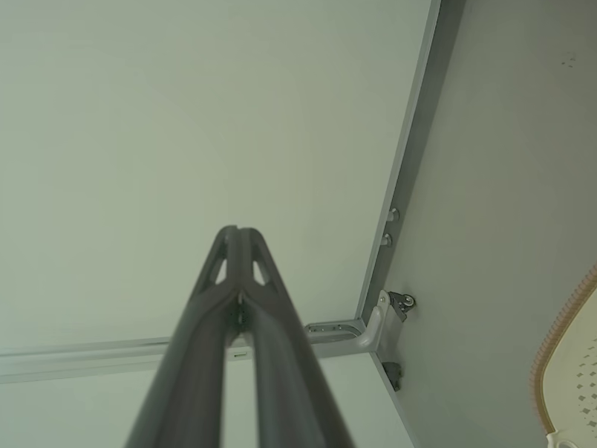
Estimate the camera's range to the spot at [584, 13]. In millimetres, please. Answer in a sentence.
That's 518 mm.

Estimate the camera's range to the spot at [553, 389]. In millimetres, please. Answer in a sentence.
That's 456 mm.

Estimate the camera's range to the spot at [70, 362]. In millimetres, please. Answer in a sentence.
That's 963 mm.

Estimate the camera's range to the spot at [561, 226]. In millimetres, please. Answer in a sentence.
That's 599 mm.

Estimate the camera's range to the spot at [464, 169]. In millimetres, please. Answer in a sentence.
That's 782 mm.

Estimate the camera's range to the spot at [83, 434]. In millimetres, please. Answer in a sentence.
That's 815 mm.

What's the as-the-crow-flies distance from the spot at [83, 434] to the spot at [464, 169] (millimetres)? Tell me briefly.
About 1045 mm apart.

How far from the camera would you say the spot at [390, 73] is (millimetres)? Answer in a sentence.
I'd say 756 mm.

